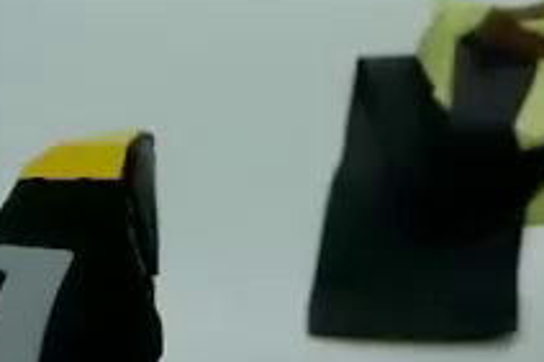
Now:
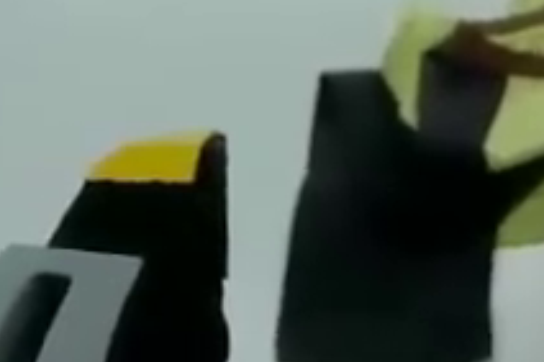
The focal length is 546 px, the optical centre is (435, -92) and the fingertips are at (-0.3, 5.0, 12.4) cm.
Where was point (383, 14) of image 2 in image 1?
[417, 3]
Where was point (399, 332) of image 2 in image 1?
[428, 306]
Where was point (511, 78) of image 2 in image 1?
[542, 62]
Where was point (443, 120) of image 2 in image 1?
[475, 102]
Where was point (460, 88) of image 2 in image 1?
[492, 71]
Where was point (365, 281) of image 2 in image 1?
[396, 257]
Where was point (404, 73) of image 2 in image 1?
[439, 57]
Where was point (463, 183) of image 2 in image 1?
[492, 163]
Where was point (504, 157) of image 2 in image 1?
[534, 137]
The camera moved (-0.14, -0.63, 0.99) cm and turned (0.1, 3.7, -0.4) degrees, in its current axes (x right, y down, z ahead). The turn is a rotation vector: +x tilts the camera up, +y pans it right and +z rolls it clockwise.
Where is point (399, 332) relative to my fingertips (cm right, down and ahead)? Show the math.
In image 1: (428, 306)
Lens distortion: too large to triangulate
Depth by eye: about 17.0 cm
Right of the camera: about -1.5 cm
Down from the camera: about 17.1 cm
Offset = (right, down, depth) - fingertips = (-1.5, 17.1, 17.0) - (-0.3, 5.0, 12.4) = (-1.2, 12.1, 4.6) cm
Would the fingertips close on that exact spot? no
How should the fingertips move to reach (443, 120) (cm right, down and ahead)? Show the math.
In image 1: (475, 102)
Lens distortion: too large to triangulate
Depth by eye: about 24.5 cm
Right of the camera: about 0.4 cm
Down from the camera: about 10.0 cm
Offset = (right, down, depth) - fingertips = (0.4, 10.0, 24.5) - (-0.3, 5.0, 12.4) = (0.7, 5.0, 12.1) cm
Would the fingertips close on that exact spot? no
